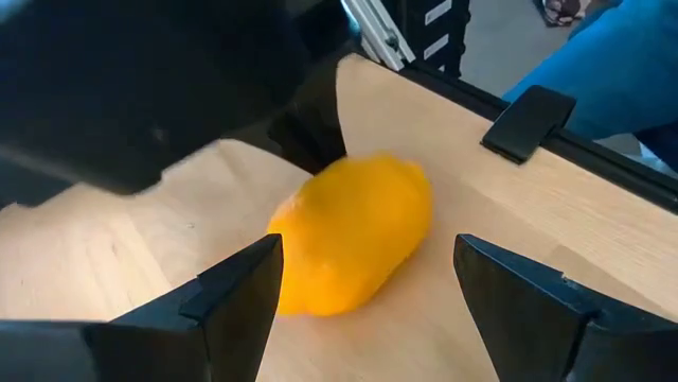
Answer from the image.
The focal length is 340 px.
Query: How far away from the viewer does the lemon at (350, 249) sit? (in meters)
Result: The lemon at (350, 249) sits about 0.118 meters away.
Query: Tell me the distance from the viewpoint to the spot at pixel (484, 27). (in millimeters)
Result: 1514 millimeters.
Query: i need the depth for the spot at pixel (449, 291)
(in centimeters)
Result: Maybe 14.3 centimeters.
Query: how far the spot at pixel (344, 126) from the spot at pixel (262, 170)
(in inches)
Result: The distance is about 2.2 inches.
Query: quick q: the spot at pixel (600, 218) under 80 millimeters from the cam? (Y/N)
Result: N
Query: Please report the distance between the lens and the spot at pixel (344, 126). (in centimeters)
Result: Around 20.9 centimeters.
